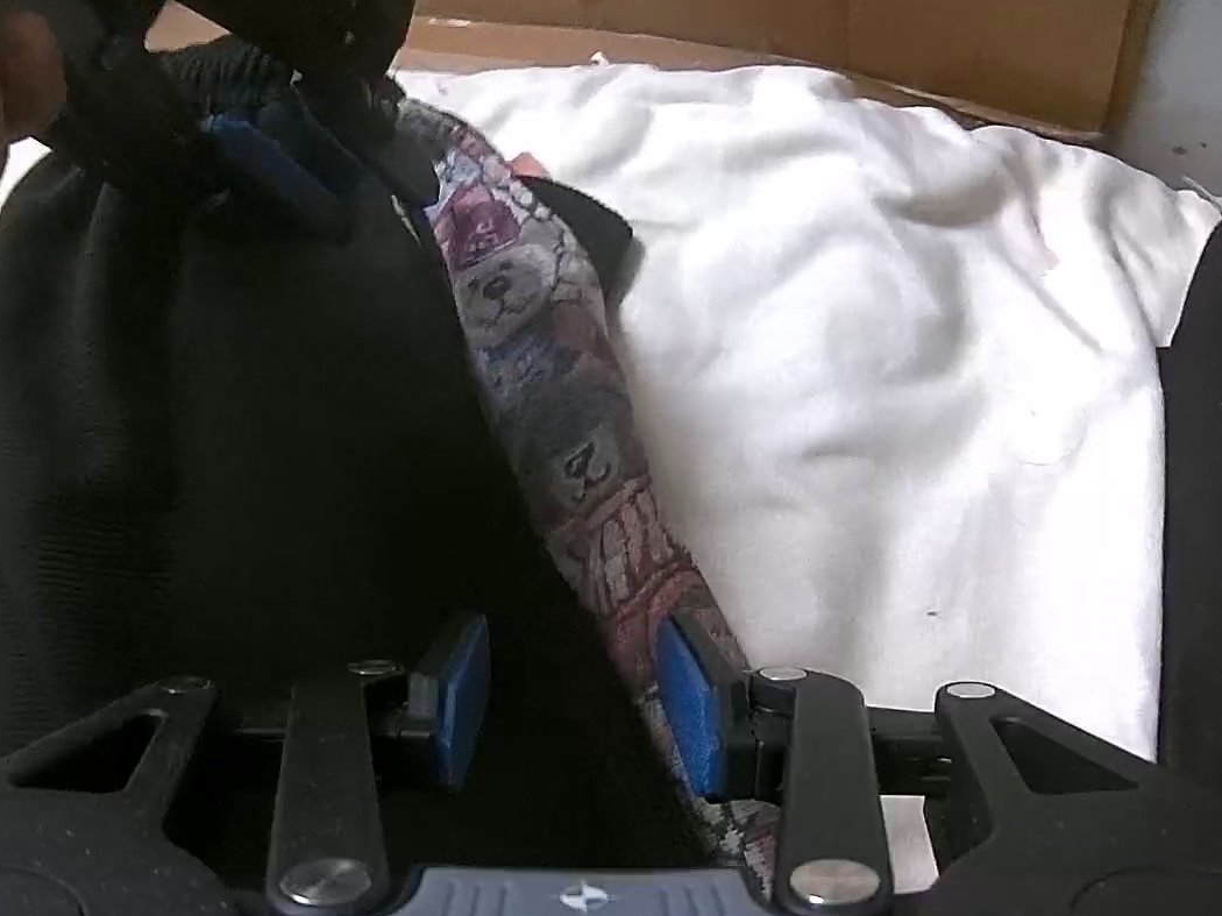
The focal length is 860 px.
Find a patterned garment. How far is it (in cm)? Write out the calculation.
Pixel: (581, 417)
Endpoints: (508, 459), (631, 412)
Apparent span = √((631 - 508)² + (459 - 412)²) = 132 px
Real span ≈ 3.0 cm
Distance from the camera = focal length × real span / apparent span = 860 × 3.0 / 132 = 19.5 cm
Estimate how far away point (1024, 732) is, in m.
0.076
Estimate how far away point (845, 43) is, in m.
0.310
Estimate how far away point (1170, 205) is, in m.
0.237
